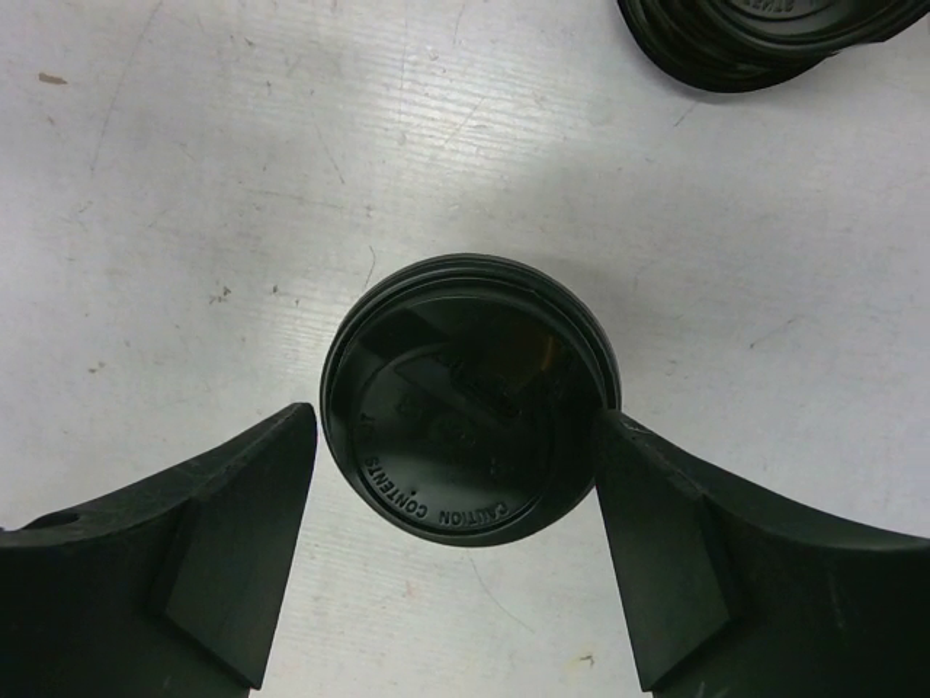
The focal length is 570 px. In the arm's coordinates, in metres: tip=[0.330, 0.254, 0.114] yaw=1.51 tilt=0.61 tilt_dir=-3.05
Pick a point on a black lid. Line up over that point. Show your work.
Black lid: pixel (470, 374)
Where the gripper would land: (453, 411)
Offset right in the image ≈ 0.004 m
Offset up in the image ≈ 0.011 m
Image right, in the arm's axes = (cos(yaw), sin(yaw)) = (cos(1.51), sin(1.51)) = (0.061, 0.998)
Image up, in the arm's axes = (-sin(yaw), cos(yaw)) = (-0.998, 0.061)
Move = offset right × image right + offset up × image up = 0.004 × (0.061, 0.998) + 0.011 × (-0.998, 0.061) = (-0.011, 0.005) m
New position = tip + move = (0.330, 0.254) + (-0.011, 0.005) = (0.319, 0.259) m
Length of the move = √((-0.011)² + 0.005²) = 0.012 m
Lined up before moving (within 0.02 m)? 0.012 < 0.02, so yes
